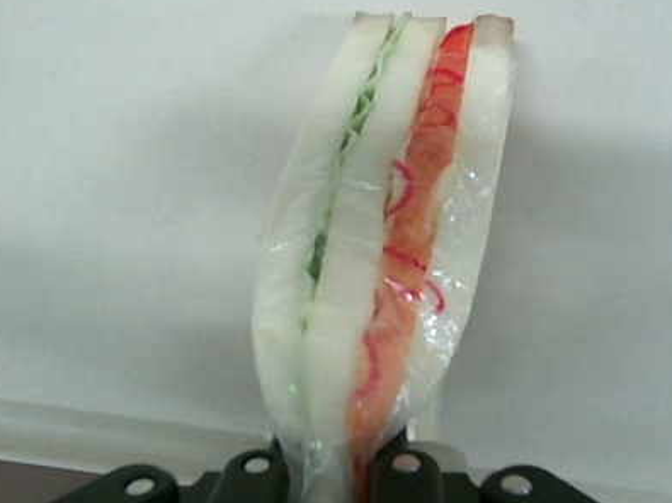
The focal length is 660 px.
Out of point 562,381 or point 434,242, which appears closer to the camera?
point 434,242

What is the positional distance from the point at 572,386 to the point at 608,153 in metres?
0.092

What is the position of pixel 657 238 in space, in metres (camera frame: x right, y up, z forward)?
(0.114, 0.004, 0.224)

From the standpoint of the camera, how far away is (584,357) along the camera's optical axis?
24.4 centimetres

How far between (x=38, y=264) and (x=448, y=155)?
0.538 ft

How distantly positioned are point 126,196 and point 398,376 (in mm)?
140

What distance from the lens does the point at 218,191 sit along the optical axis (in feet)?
0.759

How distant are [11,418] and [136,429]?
48mm

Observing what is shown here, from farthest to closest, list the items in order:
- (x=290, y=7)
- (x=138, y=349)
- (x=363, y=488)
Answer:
(x=138, y=349) → (x=290, y=7) → (x=363, y=488)

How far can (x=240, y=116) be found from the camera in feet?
0.724

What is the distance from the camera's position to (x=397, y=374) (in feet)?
0.434

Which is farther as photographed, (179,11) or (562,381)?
(562,381)

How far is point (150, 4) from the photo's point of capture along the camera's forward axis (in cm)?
21.0

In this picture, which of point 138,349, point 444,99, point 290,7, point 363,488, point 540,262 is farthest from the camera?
point 138,349

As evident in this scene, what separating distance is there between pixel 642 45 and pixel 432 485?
160 mm

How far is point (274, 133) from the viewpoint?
0.222 m

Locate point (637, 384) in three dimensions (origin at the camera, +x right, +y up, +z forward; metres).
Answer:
(0.116, -0.051, 0.247)

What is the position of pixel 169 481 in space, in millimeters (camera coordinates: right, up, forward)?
(-28, -39, 120)

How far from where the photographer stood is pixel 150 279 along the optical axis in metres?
0.246

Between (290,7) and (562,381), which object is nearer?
(290,7)

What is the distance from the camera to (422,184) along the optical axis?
0.149m

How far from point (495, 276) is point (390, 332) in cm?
11.2

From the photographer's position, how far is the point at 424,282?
0.139m
